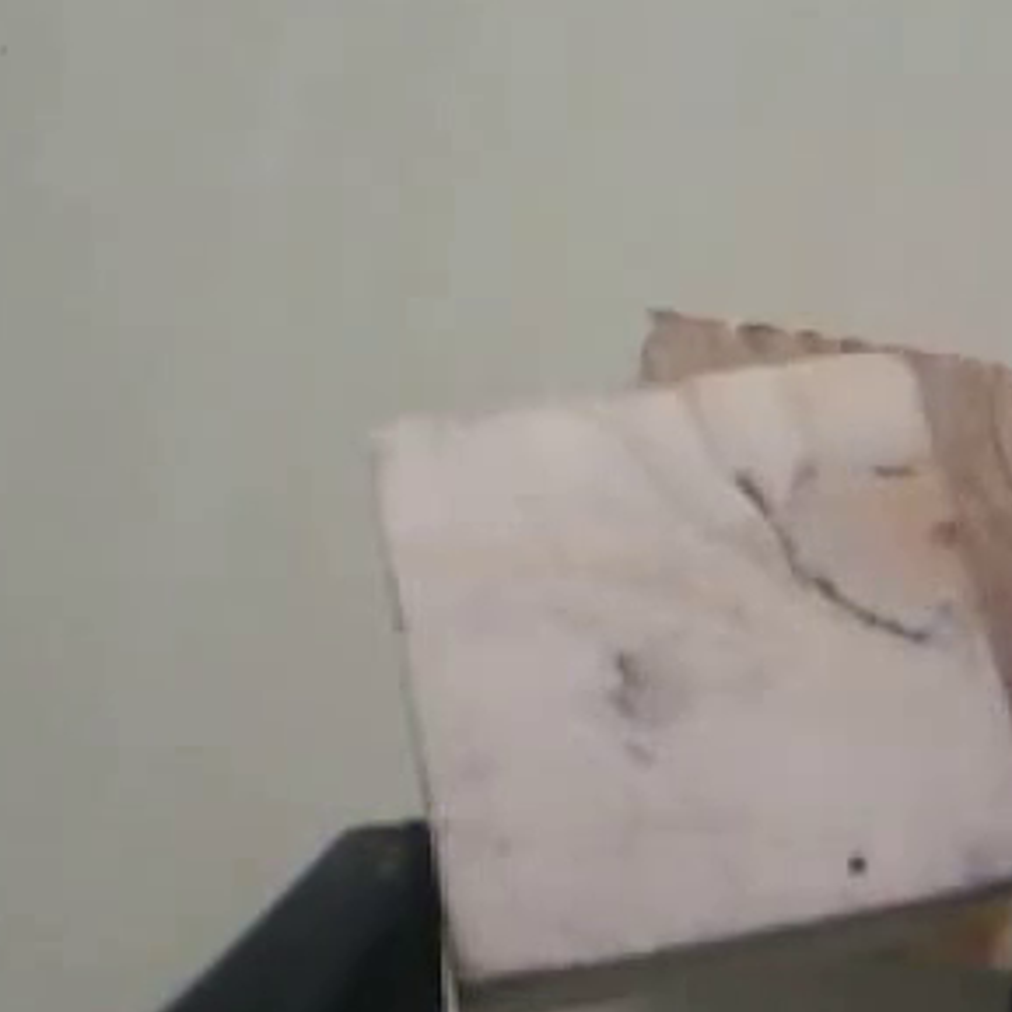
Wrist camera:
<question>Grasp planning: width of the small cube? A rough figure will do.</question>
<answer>Approx. 4 centimeters</answer>
